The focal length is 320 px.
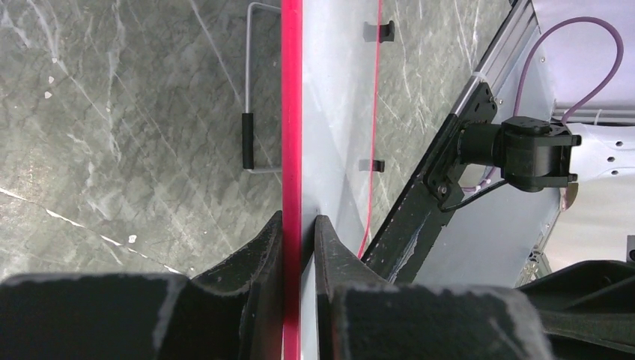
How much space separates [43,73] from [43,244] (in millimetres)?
122

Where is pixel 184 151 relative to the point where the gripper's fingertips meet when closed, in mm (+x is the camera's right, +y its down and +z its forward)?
(-108, -44, 130)

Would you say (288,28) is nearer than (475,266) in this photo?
Yes

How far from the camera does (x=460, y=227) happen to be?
1.848 feet

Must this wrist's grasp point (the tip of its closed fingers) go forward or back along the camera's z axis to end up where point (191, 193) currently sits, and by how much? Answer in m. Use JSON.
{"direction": "forward", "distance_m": 0.140}

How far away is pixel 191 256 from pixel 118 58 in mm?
175

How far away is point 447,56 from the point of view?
0.461 meters

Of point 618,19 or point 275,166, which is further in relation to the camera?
point 618,19

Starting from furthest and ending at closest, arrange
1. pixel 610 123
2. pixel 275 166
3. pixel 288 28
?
pixel 610 123 > pixel 275 166 > pixel 288 28

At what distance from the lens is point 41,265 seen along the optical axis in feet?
0.776

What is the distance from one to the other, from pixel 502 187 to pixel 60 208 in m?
0.679

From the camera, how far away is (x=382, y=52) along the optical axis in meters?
0.388

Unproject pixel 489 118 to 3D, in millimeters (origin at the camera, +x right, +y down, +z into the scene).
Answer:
(290, -107, 539)

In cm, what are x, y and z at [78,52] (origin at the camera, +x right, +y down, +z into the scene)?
(-16.8, -9.1, 22.5)

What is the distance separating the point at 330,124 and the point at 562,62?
69.7 centimetres

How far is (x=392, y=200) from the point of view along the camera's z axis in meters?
0.450

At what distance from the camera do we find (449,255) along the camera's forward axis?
22.08 inches

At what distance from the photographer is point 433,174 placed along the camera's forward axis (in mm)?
479

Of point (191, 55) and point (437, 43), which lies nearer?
point (191, 55)

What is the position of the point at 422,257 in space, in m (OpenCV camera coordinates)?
(0.167, 0.119, 0.509)

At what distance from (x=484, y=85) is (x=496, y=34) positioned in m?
0.101

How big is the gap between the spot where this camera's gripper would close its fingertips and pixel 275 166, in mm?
191

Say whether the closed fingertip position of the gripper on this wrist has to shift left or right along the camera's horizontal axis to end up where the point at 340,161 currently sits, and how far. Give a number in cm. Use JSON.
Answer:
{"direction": "right", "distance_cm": 2.0}

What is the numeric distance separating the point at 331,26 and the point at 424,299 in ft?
0.471

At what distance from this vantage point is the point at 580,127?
1.304 ft

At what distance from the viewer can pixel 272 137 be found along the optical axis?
32.5 cm

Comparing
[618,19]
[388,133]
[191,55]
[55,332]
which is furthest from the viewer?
[618,19]
